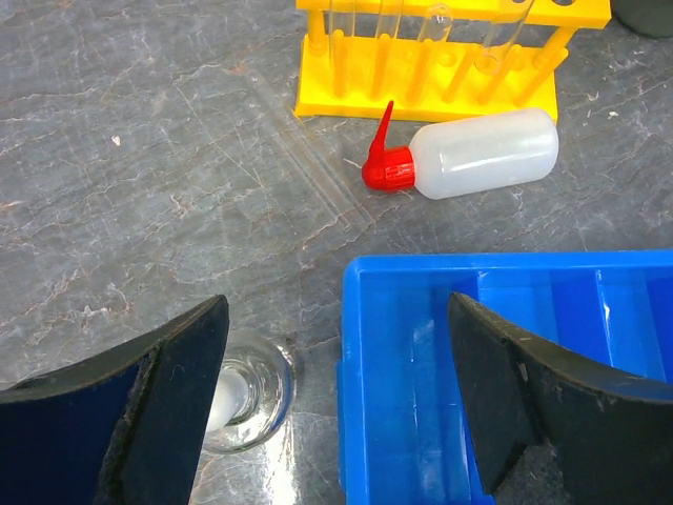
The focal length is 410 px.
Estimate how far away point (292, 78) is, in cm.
37.9
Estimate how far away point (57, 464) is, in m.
0.061
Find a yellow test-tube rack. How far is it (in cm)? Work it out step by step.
Location: (437, 79)
Edges: (302, 61), (562, 61)
Apparent size = 562 - 302 = 260 px
Physical size ≈ 21.4 cm
Distance from the camera = focal length × physical size / apparent size = 410 × 21.4 / 260 = 33.7 cm
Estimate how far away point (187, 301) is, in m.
0.329
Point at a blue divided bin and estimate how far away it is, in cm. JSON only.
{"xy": [602, 304], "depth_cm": 27.5}
